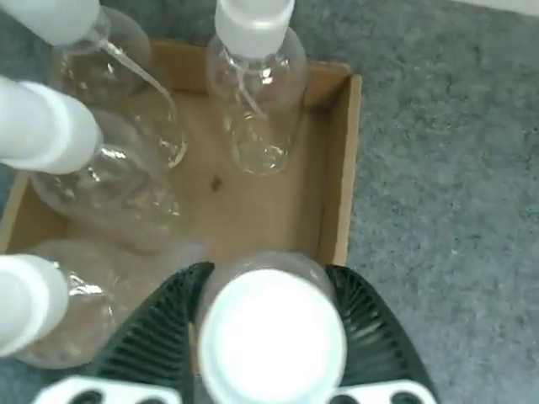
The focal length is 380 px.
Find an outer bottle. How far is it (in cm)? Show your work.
Location: (96, 174)
Opposite edges: (59, 211), (109, 113)
Span in the image = √((109 − 59)² + (211 − 113)²) = 110 px
Real span ≈ 3.8 cm
Depth = focal length × real span ÷ span in the image = 380 × 3.8 ÷ 110 = 13.1 cm
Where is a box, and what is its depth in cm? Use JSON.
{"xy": [295, 209], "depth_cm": 21.9}
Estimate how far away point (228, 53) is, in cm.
12.9
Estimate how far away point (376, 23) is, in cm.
25.6
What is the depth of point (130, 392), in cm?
7.2
